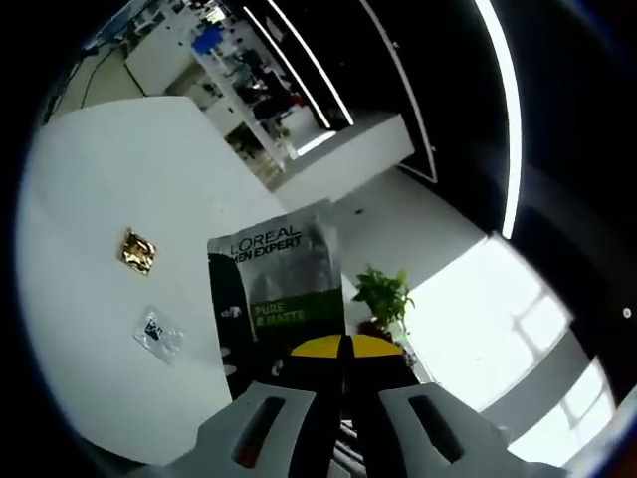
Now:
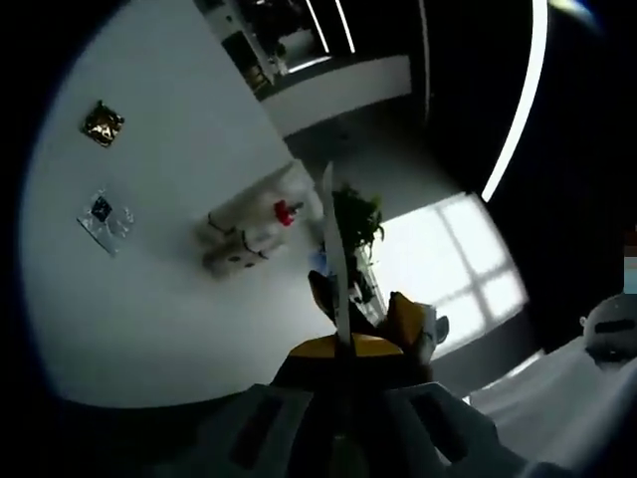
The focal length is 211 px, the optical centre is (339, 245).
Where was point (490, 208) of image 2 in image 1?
[514, 243]
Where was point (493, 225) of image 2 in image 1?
[522, 258]
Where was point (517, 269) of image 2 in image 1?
[556, 294]
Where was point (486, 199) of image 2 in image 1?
[507, 236]
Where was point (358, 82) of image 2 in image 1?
[363, 154]
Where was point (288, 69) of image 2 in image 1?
[296, 151]
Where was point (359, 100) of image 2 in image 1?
[368, 171]
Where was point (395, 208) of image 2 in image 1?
[421, 272]
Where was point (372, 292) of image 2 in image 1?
[414, 359]
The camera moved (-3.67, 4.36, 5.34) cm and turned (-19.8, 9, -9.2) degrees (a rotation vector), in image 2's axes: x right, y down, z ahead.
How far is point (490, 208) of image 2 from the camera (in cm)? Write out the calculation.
Same point in image 1: (514, 243)
Lens distortion: too large to triangulate
Estimated depth ≈ 236.8 cm
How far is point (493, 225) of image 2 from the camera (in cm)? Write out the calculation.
Same point in image 1: (522, 258)
Lens distortion: too large to triangulate
Estimated depth ≈ 228.9 cm
